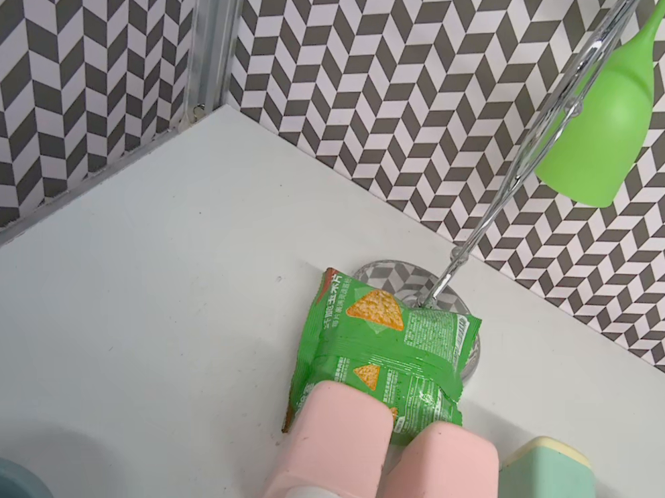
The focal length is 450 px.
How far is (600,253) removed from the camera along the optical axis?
524 millimetres

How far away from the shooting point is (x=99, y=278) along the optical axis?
37.9 cm

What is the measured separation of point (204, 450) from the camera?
300mm

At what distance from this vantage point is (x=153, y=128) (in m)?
0.54

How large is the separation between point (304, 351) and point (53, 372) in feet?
0.51

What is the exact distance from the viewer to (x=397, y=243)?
0.53m

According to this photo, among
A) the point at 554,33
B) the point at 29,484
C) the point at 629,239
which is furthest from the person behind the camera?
the point at 629,239

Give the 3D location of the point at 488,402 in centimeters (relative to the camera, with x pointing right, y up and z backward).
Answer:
(15.7, -14.5, -41.6)

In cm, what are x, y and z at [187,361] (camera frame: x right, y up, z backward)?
(-10.1, -8.0, -34.6)

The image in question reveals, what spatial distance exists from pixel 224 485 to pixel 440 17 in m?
0.44

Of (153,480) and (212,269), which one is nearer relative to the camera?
(153,480)

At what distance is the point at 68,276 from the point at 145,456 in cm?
14.8

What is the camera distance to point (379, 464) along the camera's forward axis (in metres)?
0.24

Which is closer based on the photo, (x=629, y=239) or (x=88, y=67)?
(x=88, y=67)

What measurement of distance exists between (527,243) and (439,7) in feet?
0.89

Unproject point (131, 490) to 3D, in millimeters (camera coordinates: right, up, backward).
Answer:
(-115, -135, -276)

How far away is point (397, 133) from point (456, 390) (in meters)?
0.31

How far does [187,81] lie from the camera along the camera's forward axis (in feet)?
1.84

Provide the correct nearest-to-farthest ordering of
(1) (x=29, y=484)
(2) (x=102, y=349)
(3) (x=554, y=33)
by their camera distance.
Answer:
(1) (x=29, y=484) < (2) (x=102, y=349) < (3) (x=554, y=33)

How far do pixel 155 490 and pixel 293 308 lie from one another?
0.577ft

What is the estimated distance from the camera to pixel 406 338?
33.6 centimetres

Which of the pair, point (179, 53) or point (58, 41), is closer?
point (58, 41)

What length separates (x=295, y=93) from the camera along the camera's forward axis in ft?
1.86
